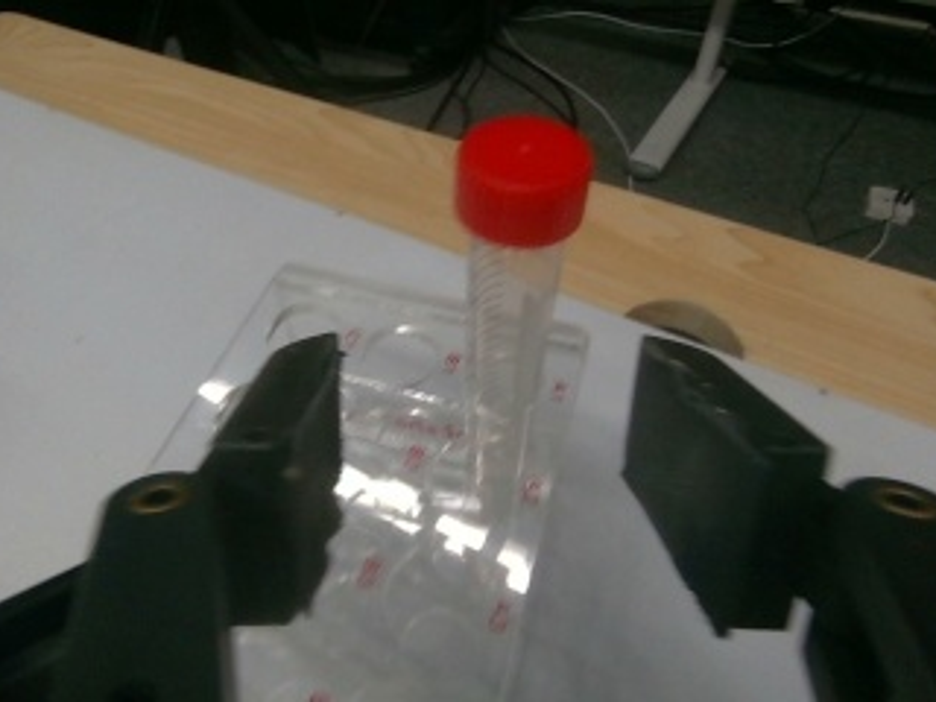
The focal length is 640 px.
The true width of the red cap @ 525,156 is 2 centimeters.
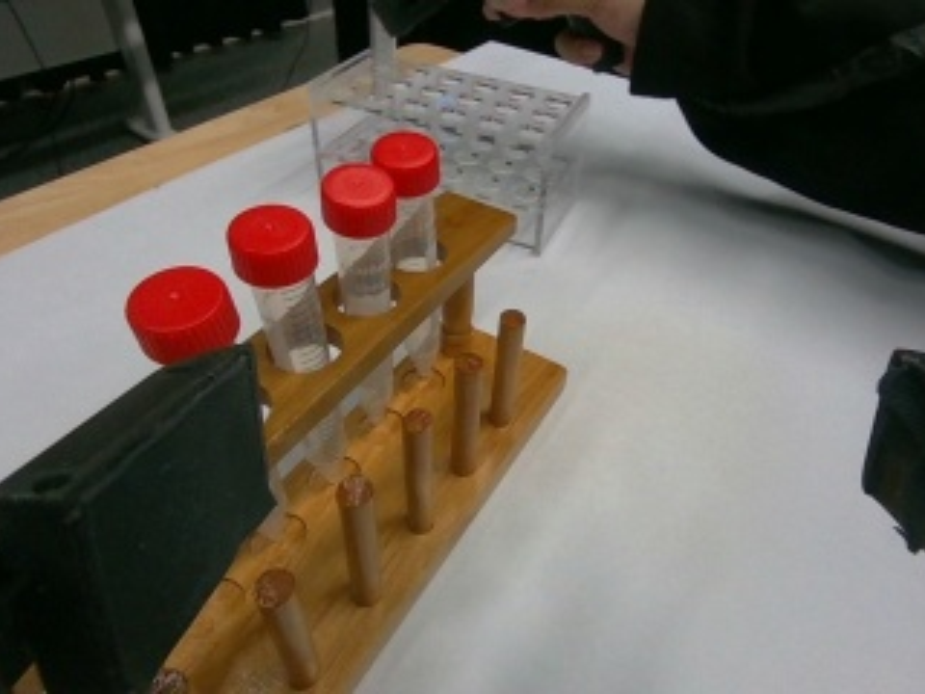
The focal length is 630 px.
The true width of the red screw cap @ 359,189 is 2 centimeters.
